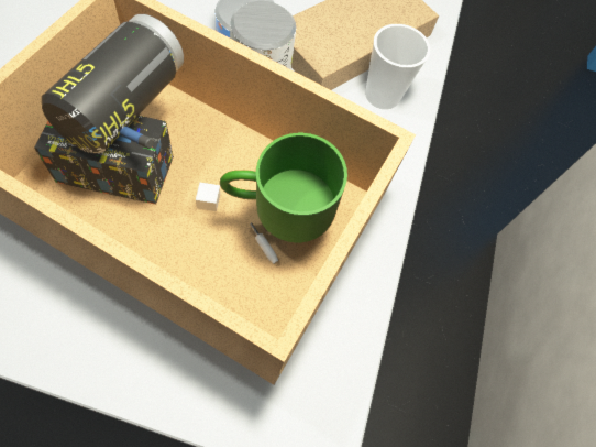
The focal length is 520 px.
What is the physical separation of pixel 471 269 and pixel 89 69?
42.61 inches

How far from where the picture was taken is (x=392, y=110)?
681mm

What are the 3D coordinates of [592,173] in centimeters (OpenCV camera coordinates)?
(54.7, -9.3, 97.3)

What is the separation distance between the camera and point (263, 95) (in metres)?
0.57

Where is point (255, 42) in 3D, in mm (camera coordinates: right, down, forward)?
(-46, -197, 562)

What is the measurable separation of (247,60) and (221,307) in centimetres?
26.7

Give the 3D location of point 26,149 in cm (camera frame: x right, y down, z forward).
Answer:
(-30.3, -8.3, 57.3)

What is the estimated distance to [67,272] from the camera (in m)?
0.54

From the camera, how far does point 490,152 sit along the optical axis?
148.2 centimetres

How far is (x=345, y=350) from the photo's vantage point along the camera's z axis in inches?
21.15

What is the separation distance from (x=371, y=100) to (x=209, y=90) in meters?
0.21

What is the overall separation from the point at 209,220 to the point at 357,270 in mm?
175

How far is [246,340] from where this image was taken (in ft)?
1.37

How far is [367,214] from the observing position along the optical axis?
0.47m

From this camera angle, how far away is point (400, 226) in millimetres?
608

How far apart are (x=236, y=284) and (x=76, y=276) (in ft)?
0.55

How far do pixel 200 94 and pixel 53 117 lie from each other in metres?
0.20

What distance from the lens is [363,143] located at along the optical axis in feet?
1.81
